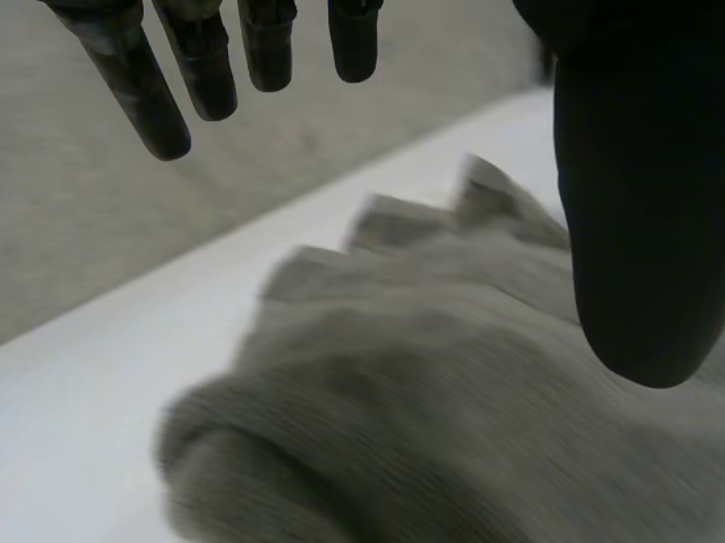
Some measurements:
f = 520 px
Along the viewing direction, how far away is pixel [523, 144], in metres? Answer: 0.646 metres
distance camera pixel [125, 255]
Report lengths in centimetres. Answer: 69.6 centimetres
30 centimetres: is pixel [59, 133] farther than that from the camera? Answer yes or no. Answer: yes
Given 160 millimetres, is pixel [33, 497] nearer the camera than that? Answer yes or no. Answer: no
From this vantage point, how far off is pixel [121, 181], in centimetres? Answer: 67.7 centimetres
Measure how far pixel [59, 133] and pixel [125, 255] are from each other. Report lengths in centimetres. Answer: 16.7 centimetres
